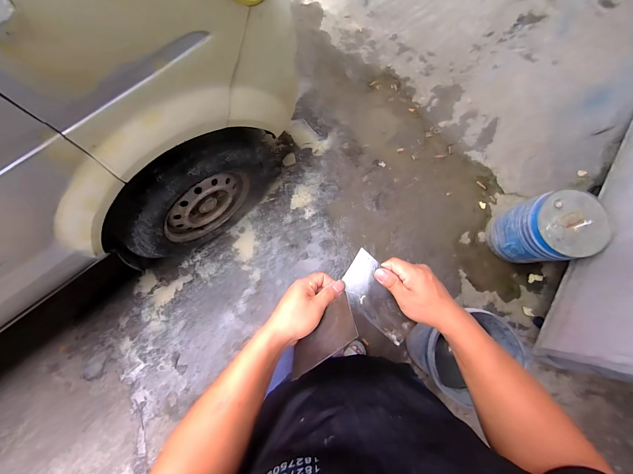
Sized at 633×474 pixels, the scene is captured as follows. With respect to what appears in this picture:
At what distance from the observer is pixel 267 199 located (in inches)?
55.89

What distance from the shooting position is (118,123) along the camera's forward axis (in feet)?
1.998

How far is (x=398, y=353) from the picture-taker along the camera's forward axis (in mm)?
1323

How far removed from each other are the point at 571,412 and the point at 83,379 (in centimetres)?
220.9

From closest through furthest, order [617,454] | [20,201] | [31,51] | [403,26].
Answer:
[31,51] → [20,201] → [617,454] → [403,26]

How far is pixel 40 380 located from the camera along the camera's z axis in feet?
4.150

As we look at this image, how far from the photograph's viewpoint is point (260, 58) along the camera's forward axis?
74.3cm

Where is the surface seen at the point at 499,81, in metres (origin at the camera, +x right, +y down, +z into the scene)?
(0.975, -0.833, 1.484)

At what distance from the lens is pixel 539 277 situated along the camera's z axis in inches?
53.73

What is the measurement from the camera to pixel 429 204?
143.0cm

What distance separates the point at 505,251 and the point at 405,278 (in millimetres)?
1155

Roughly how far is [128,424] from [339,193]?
4.758 feet

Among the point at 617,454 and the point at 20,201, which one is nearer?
the point at 20,201

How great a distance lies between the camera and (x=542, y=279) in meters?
1.360

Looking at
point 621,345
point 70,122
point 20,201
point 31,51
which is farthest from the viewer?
point 621,345

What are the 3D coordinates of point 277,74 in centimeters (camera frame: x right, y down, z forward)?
(-11.6, -48.9, 83.8)

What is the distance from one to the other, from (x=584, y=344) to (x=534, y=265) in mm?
497

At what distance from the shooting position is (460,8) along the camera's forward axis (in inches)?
57.05

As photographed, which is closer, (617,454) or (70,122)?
(70,122)

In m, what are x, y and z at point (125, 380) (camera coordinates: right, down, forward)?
(-0.879, 0.660, 1.282)

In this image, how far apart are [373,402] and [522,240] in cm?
113.0

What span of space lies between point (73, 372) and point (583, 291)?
85.15 inches
